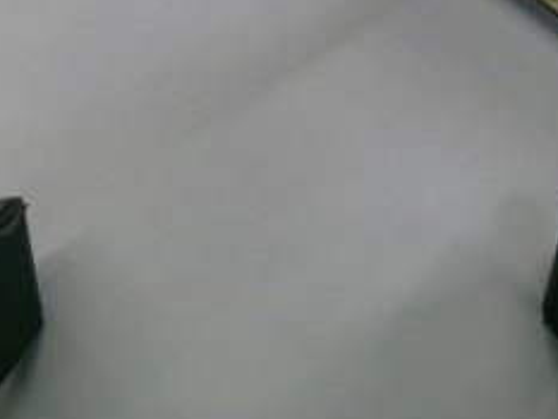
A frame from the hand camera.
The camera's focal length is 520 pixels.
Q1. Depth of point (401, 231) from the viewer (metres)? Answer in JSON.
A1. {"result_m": 0.102}

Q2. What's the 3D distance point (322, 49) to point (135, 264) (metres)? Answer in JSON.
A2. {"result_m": 0.064}

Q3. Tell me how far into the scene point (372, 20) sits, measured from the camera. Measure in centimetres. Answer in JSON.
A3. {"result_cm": 12.5}

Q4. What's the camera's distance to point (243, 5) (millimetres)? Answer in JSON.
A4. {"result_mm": 125}

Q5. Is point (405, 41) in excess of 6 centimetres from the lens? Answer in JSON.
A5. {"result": true}

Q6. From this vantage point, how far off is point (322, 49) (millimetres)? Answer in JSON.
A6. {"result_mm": 120}

